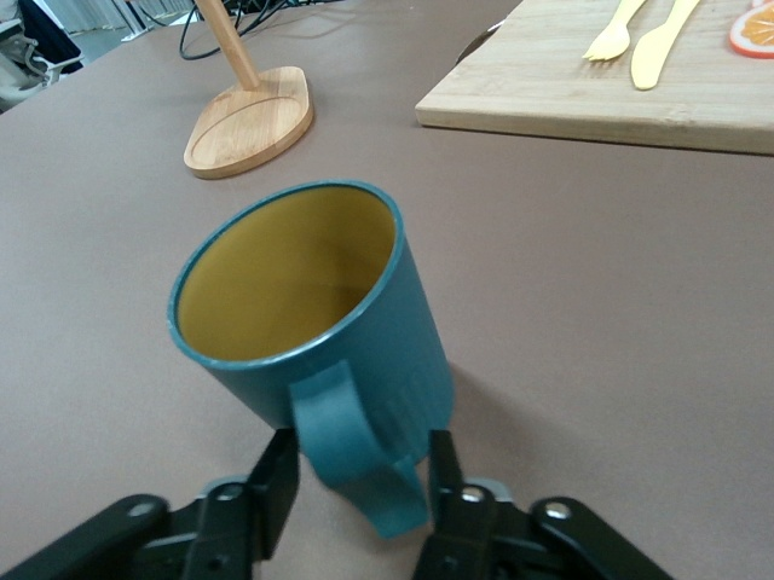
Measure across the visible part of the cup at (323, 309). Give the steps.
Real span ≈ 11.8 cm
Edges: (228, 221), (447, 424)
Span in the image = √((447 − 228)² + (424 − 221)²) = 299 px
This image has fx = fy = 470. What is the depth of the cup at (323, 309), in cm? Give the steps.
Depth = focal length × real span ÷ span in the image = 470 × 11.8 ÷ 299 = 18.5 cm
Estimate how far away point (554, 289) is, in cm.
23.2
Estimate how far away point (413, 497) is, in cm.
14.8
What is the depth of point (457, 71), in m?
0.391
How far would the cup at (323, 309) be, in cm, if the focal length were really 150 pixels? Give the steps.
Depth = focal length × real span ÷ span in the image = 150 × 11.8 ÷ 299 = 5.9 cm
